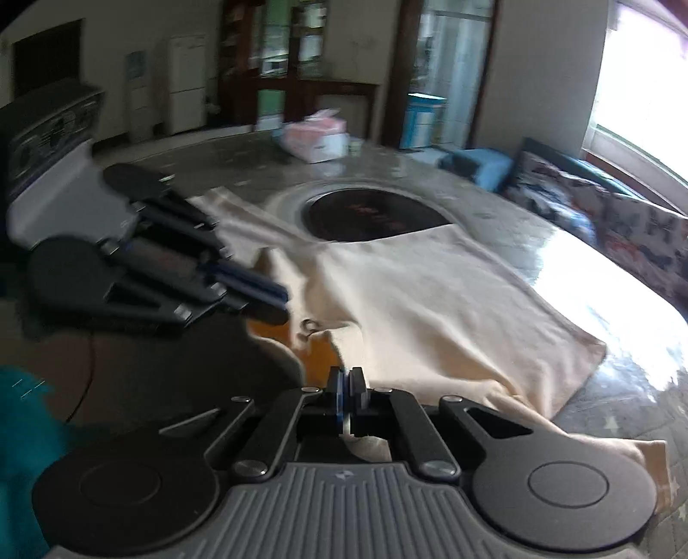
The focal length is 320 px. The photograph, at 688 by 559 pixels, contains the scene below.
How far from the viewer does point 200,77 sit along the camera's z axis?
10.420ft

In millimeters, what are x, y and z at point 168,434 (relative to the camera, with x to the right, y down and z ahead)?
(-43, 33, 65)

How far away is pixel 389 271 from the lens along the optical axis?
0.354 meters

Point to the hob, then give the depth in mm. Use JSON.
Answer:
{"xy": [370, 215], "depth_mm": 468}

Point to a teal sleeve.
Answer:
(17, 452)

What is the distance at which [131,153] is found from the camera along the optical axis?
289.3 centimetres

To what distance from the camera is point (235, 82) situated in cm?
347.7

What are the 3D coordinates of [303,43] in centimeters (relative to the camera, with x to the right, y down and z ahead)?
(-45.9, -287.7, 272.6)

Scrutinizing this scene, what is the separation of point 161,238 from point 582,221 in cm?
192.4

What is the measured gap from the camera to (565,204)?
1.469 meters

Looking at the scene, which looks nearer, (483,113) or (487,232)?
(487,232)

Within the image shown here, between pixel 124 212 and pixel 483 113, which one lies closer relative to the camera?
pixel 124 212

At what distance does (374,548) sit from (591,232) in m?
1.977

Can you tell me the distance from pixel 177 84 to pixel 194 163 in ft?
12.751

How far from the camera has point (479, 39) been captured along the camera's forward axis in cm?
299.1

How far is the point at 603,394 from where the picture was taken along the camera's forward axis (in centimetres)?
24.3

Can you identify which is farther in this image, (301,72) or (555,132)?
(301,72)

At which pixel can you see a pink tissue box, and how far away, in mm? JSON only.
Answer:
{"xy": [316, 138], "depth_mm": 600}

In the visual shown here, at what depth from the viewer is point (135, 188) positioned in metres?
0.176

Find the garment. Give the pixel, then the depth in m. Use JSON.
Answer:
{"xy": [430, 310], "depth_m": 0.308}

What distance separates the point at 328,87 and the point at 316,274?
2362 mm
